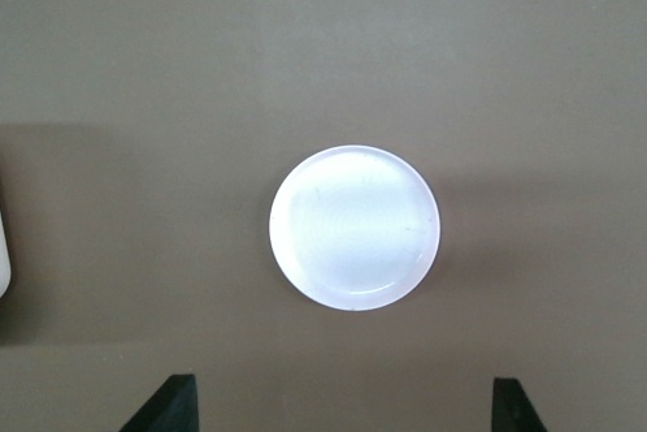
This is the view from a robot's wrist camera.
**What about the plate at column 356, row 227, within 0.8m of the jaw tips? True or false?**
True.

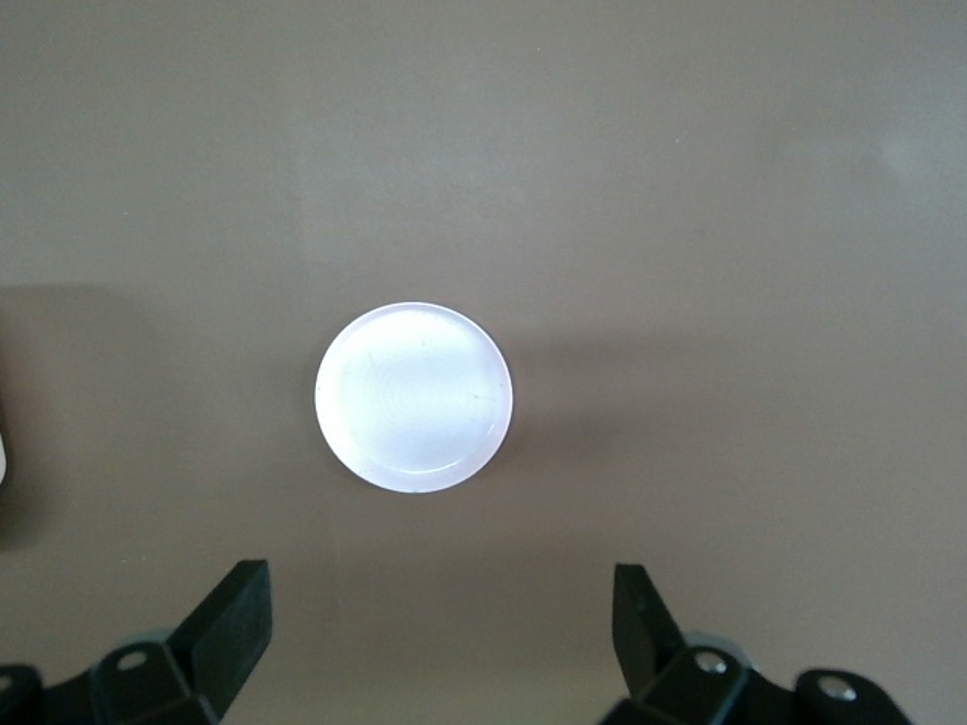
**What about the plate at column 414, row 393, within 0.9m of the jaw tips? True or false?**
True.

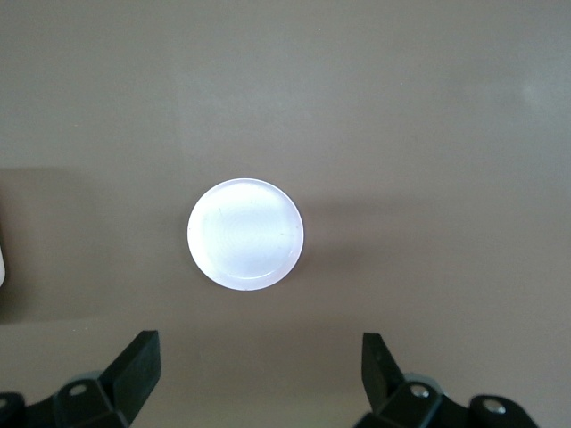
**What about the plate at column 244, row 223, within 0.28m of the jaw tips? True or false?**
False.

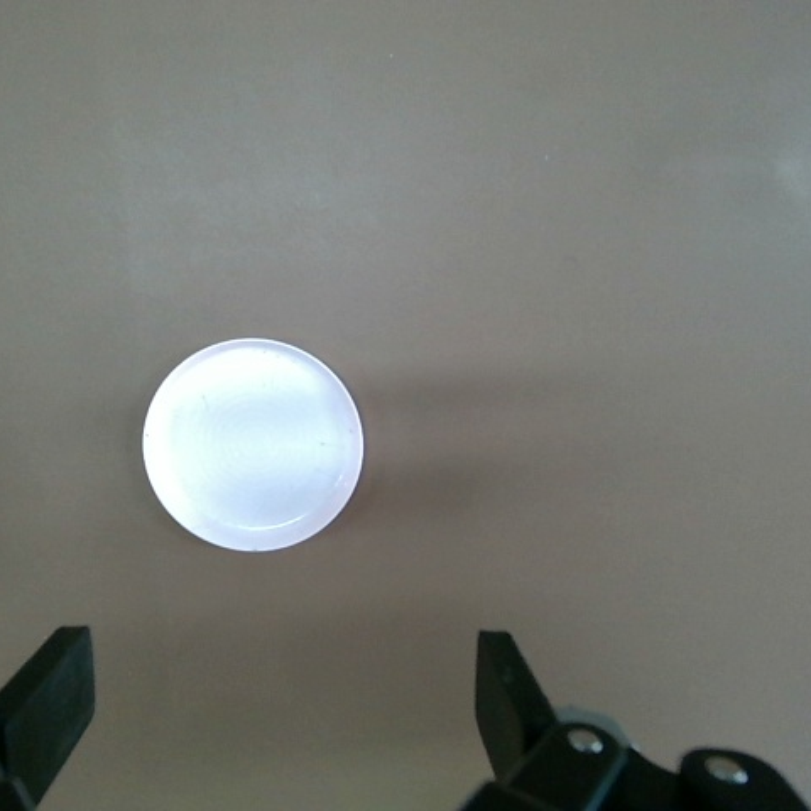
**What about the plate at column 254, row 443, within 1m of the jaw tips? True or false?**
True.

